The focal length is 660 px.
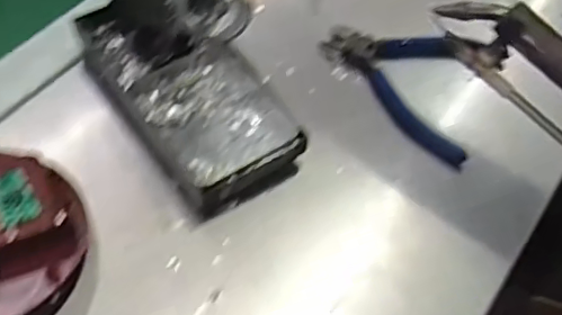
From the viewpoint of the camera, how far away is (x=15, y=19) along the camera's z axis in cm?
53.4

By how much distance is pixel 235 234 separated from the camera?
52.8cm

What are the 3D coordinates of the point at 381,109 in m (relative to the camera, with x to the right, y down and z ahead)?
(0.066, -0.032, 0.438)

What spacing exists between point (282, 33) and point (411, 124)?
0.378 ft

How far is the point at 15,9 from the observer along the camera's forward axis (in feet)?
1.749

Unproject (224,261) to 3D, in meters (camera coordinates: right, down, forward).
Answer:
(-0.031, 0.056, 0.359)

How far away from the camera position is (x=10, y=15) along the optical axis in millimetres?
532

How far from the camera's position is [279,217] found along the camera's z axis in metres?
0.519

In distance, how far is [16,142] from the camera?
15.24 inches

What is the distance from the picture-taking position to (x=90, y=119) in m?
0.411

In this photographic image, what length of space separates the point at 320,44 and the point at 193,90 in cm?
10.3

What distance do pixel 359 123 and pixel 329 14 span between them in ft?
0.302

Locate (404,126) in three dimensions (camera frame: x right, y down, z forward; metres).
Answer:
(0.080, -0.021, 0.430)

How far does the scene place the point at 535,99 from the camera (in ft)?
0.761

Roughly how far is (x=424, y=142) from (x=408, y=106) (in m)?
0.025

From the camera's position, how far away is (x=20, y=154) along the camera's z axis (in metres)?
0.378
